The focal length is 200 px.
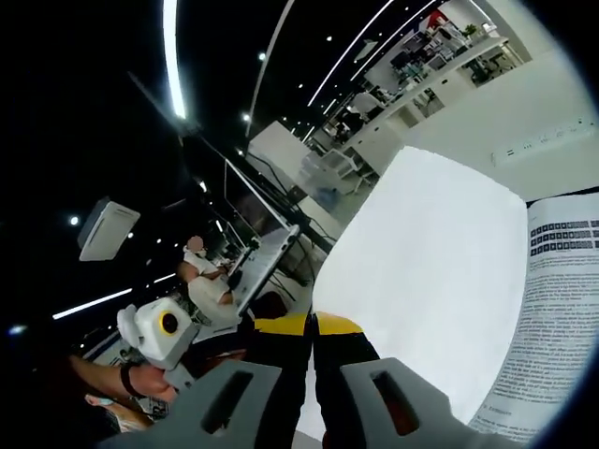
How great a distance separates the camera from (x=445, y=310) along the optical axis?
0.546 feet

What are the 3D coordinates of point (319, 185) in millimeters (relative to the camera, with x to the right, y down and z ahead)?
(266, -900, 4067)

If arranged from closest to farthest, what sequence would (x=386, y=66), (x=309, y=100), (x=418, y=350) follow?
(x=418, y=350)
(x=386, y=66)
(x=309, y=100)

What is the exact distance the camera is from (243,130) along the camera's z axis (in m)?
3.915

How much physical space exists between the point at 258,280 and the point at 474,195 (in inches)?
18.84

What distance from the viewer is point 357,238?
0.499m

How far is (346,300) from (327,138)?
4.691m

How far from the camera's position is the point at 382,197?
54.9 cm

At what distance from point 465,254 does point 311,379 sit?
28.7cm

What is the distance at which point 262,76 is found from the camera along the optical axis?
252.5 cm

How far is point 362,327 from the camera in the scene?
0.261m

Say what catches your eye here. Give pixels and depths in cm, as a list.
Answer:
- page [430, 253]: 25.0 cm

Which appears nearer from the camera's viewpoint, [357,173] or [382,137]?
[382,137]

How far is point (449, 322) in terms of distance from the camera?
0.151 m

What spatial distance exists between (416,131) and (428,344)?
0.881m

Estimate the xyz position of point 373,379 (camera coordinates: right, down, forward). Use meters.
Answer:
(0.022, 0.050, 0.048)

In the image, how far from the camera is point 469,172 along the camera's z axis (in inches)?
10.73

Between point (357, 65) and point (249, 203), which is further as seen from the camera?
point (357, 65)
